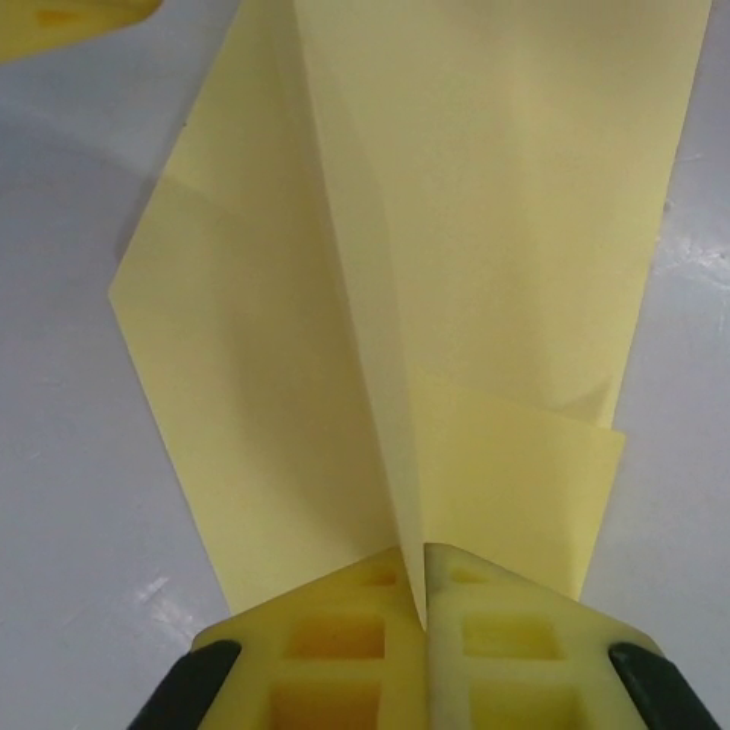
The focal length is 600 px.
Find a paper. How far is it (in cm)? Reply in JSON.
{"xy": [377, 288], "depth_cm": 11.2}
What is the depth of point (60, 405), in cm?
11.7
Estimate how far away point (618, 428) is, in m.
0.099
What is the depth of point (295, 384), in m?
0.110
